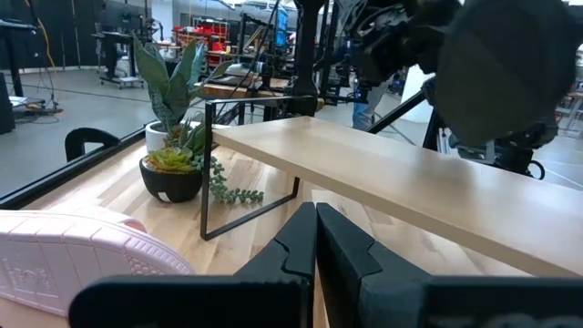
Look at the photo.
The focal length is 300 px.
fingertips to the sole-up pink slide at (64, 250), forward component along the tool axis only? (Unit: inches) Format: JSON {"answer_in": 4}
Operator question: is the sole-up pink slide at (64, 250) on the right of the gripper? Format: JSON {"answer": false}
